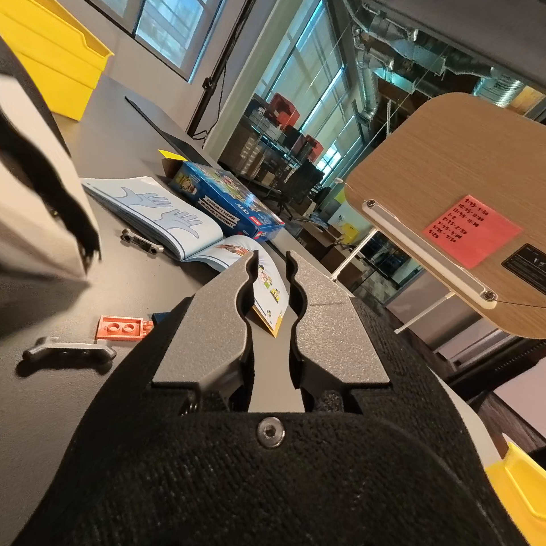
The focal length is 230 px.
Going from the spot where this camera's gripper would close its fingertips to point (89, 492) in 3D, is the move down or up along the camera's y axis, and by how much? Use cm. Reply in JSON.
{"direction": "down", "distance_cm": 5.4}

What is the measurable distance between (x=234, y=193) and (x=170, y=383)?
0.354 metres

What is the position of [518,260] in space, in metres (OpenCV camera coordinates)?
(0.307, -0.016, 0.287)

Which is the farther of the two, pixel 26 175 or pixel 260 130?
pixel 260 130

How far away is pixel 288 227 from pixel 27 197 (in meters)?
3.823

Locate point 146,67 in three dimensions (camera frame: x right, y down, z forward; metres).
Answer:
(-1.367, -2.229, 2.482)

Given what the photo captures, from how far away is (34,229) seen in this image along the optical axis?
0.112 meters

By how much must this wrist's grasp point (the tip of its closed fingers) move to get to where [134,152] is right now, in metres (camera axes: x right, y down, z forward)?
(-0.224, -0.183, 0.219)

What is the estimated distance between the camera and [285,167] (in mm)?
4453

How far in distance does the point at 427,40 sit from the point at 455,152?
3683 mm

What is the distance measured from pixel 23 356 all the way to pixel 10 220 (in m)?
0.063

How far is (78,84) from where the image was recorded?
29.6 centimetres

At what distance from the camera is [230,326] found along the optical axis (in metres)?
0.082

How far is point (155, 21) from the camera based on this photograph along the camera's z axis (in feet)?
7.671

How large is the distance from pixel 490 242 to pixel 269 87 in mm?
4627

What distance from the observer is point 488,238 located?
0.303 meters

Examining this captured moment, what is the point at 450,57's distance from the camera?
261.3cm

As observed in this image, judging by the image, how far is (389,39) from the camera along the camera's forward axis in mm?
2918

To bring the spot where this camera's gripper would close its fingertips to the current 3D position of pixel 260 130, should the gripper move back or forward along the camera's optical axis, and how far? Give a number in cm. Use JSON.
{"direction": "forward", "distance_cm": 330.1}

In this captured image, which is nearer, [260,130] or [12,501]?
[12,501]

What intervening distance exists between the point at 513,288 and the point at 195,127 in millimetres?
1027

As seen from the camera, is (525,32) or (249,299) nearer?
(249,299)

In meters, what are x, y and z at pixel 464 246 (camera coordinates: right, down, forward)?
(0.260, -0.036, 0.311)

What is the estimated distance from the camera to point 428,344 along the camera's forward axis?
11.685ft

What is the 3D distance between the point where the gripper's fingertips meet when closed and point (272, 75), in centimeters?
471.8

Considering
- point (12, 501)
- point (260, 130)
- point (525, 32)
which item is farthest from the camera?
point (260, 130)

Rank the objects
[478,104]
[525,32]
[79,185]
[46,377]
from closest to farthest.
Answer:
[46,377] < [79,185] < [478,104] < [525,32]
